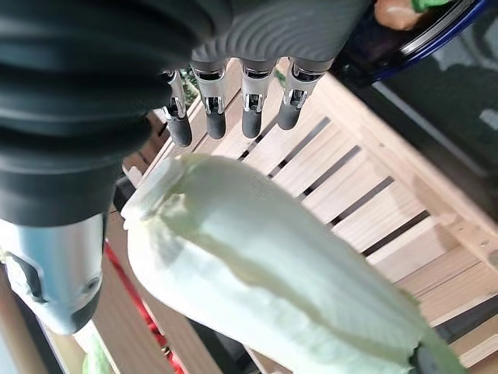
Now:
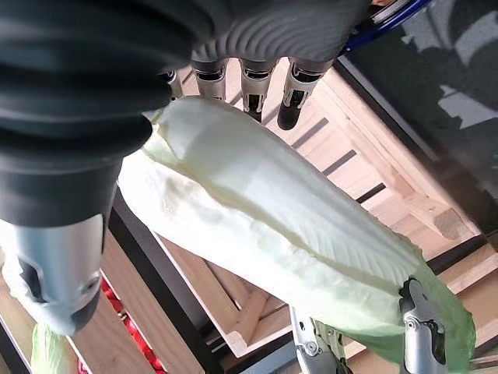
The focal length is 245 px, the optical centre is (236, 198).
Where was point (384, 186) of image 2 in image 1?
[429, 214]
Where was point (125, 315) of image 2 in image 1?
[168, 350]
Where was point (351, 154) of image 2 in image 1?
[388, 183]
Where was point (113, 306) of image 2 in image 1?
[158, 341]
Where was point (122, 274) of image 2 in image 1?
[165, 310]
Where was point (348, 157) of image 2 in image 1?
[386, 186]
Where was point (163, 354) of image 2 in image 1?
out of view
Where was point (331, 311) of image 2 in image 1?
out of view
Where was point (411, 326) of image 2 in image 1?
out of view
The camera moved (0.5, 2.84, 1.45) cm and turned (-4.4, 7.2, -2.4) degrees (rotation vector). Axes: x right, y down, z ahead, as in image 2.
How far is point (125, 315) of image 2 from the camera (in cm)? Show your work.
In image 1: (168, 350)
Lens distortion: small
Corrected for the turn = (168, 350) rotated by (4.4, -7.2, 2.4) degrees = (131, 328)
Disparity in y = 328 - 315 = 13 px
Pixels from centre = 328 - 198 = 130 px
Depth = (focal length * move down - pixels from centre * move ahead) / disparity = (245 * 2.84 - 130 * 1.45) / 13 = (695.8 - 188.5) / 13 = 507.3 / 13 = 39.0 cm
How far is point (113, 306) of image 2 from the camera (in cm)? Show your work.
In image 1: (158, 341)
Lens distortion: small
Corrected for the turn = (158, 341) rotated by (4.4, -7.2, 2.4) degrees = (121, 319)
Disparity in y = 319 - 306 = 13 px
Pixels from centre = 319 - 198 = 121 px
Depth = (focal length * move down - pixels from centre * move ahead) / disparity = (245 * 2.84 - 121 * 1.45) / 13 = (695.8 - 175.45) / 13 = 520.35 / 13 = 40.0 cm
